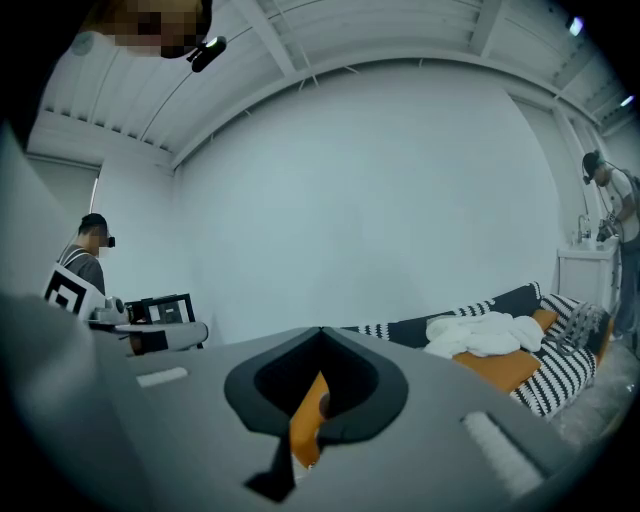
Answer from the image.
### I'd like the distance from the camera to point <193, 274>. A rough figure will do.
54 inches

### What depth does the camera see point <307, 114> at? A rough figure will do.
38 inches

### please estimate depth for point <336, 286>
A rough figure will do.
36 inches

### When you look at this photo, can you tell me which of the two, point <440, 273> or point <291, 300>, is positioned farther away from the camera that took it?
point <291, 300>

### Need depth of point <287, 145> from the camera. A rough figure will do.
40 inches

